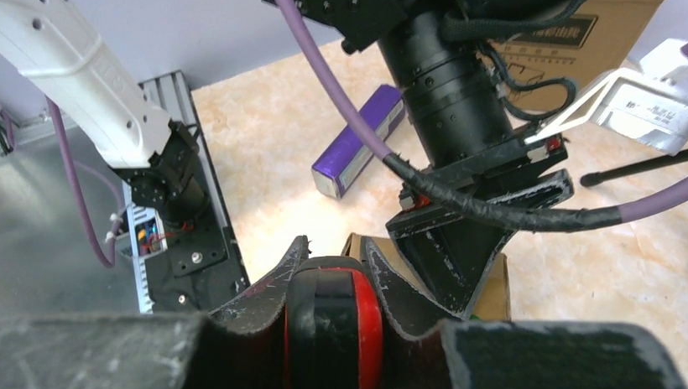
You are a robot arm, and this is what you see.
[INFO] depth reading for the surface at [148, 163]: 368 mm
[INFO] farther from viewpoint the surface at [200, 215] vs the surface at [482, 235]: the surface at [200, 215]
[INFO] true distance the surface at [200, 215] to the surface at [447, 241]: 379 mm
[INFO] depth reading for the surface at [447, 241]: 214 mm
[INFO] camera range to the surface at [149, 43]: 622 mm
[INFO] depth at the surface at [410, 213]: 216 mm
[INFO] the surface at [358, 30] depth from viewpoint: 198 mm
